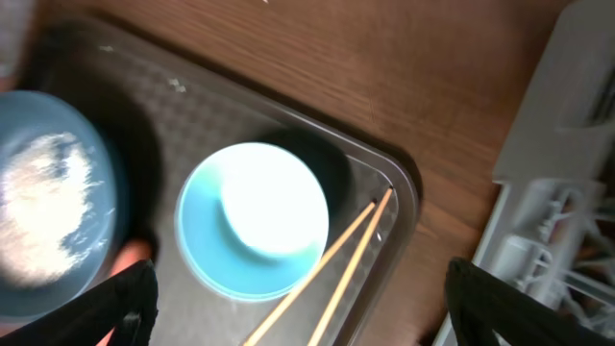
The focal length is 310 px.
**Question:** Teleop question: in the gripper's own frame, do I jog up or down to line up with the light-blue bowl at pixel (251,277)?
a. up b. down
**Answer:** b. down

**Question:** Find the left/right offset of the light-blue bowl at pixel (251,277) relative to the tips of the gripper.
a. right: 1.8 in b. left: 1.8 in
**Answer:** b. left: 1.8 in

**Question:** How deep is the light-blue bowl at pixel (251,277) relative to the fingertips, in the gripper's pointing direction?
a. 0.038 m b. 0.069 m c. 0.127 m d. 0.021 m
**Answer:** c. 0.127 m

